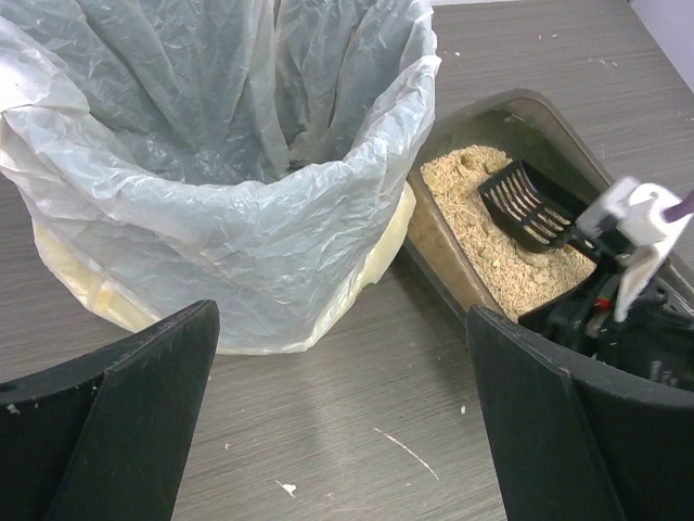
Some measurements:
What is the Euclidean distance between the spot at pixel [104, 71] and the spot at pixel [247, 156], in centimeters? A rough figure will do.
18 centimeters
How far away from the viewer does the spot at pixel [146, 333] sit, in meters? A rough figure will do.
0.11 meters
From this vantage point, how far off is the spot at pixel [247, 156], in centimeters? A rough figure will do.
45 centimeters
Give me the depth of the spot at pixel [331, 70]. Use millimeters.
328 millimeters
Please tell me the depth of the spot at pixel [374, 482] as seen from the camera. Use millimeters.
400 millimeters
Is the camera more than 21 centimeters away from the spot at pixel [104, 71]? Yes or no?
yes
